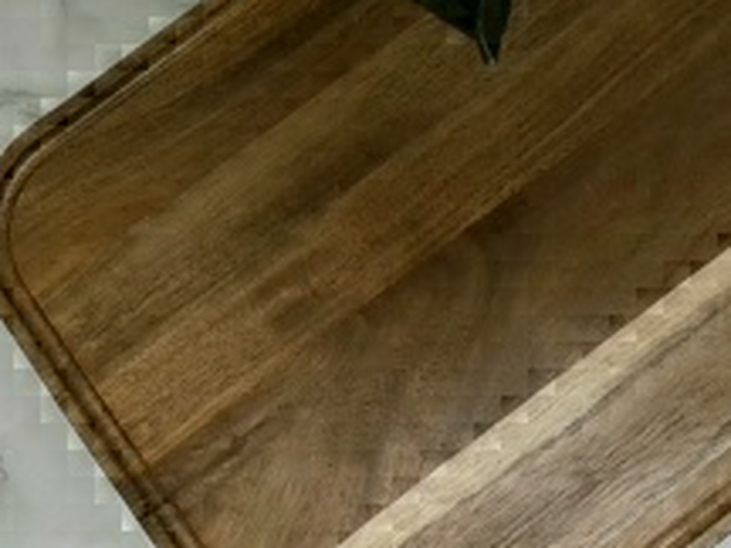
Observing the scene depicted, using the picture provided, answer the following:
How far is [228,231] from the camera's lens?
454 mm

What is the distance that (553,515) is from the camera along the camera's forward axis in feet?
1.386

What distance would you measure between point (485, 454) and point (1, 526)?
20.7 cm

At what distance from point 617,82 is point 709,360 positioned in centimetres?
12.5

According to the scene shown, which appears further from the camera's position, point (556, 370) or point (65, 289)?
point (65, 289)

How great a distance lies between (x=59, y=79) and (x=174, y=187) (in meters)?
0.077

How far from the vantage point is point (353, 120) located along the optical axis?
457mm

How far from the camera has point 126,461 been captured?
17.55 inches

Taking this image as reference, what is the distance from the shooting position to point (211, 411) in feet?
1.454

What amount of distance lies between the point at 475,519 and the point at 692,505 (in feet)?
0.290

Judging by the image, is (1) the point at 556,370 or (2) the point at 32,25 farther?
(2) the point at 32,25

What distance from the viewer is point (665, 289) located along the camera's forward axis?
43.0cm

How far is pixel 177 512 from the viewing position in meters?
0.439

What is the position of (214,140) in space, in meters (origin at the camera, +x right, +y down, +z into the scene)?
(-0.066, -0.059, 0.463)

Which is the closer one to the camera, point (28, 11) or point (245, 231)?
point (245, 231)

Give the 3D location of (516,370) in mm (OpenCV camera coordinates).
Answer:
(63, 40, 431)

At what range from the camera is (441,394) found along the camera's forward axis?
433mm

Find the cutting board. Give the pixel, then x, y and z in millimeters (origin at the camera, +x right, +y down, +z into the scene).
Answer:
(512, 295), at (62, 9, 436)
